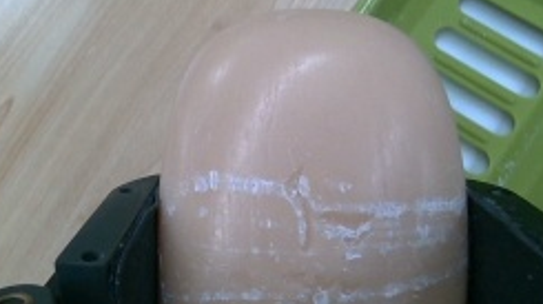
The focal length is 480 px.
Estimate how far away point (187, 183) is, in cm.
7.7
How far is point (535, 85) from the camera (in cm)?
17.6
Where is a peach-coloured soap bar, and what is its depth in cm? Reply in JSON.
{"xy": [313, 242], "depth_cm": 7.0}
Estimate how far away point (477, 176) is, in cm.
17.0
